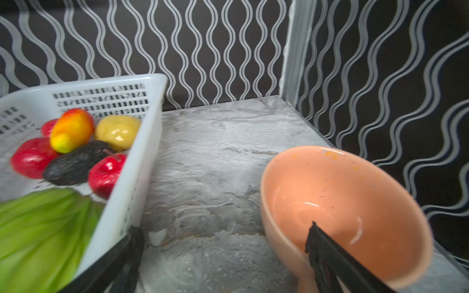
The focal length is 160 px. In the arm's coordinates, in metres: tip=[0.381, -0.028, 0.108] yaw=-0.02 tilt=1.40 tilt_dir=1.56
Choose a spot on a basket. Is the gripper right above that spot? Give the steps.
Basket: pixel (131, 95)
Going straight down, the gripper lands at: (230, 290)
Error right in the image ≈ -0.183 m
Error up in the image ≈ 0.267 m
Image right, in the arm's axes = (cos(yaw), sin(yaw)) = (cos(-0.02), sin(-0.02)) = (1.000, -0.020)
Image up, in the arm's axes = (-sin(yaw), cos(yaw)) = (0.020, 1.000)
Move = error right · image right + error up · image up = -0.183 · (1.000, -0.020) + 0.267 · (0.020, 1.000) = (-0.178, 0.271) m
New position = tip + move = (0.381, -0.028) + (-0.178, 0.271) = (0.203, 0.243) m
Distance to move = √((-0.178)² + 0.271²) = 0.324 m
Lined up (within 0.02 m)? 0.324 ≥ 0.02, so no
